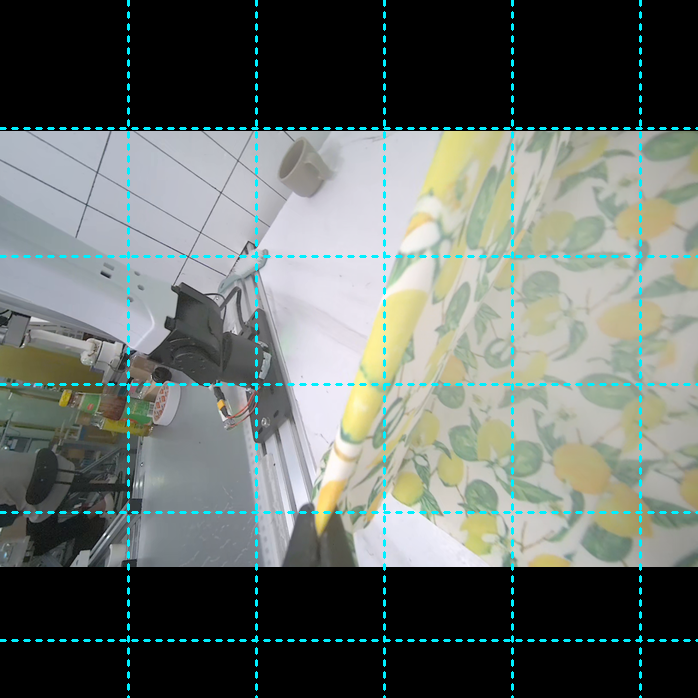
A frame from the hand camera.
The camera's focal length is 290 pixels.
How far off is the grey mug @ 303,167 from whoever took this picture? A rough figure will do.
Its depth is about 41 centimetres.
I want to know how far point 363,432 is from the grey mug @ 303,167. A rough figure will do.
approx 44 centimetres
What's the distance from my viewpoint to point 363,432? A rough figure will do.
Somewhere near 7 centimetres.
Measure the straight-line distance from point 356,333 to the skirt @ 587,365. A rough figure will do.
That's roughly 18 centimetres.
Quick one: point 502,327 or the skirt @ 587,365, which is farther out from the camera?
Point 502,327 is farther.
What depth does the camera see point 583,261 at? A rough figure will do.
20 centimetres, roughly.
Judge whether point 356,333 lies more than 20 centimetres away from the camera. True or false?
true
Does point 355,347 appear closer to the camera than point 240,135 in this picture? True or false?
true
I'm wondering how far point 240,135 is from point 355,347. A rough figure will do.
About 42 centimetres.
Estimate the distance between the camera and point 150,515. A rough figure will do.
About 52 centimetres.
